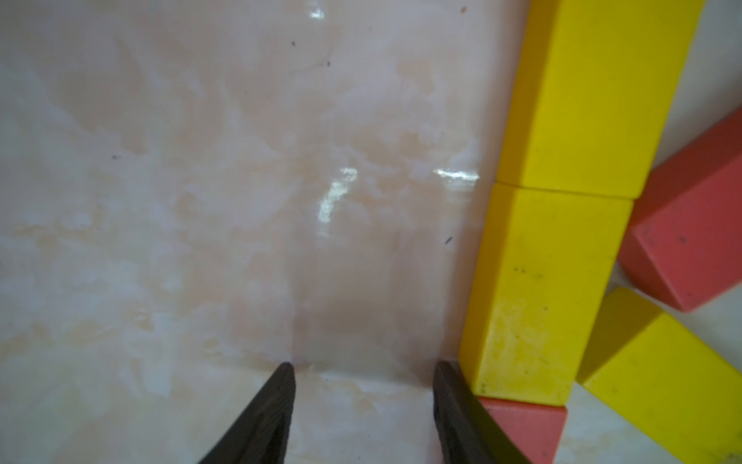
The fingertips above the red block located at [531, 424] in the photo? yes
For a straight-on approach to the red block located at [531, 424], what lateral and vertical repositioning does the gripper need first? 52 mm to the right, 0 mm down
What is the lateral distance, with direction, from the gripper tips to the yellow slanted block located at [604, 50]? 53 mm to the right
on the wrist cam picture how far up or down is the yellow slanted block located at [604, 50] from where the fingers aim 95 mm up
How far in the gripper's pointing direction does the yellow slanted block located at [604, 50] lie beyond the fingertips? 6 mm
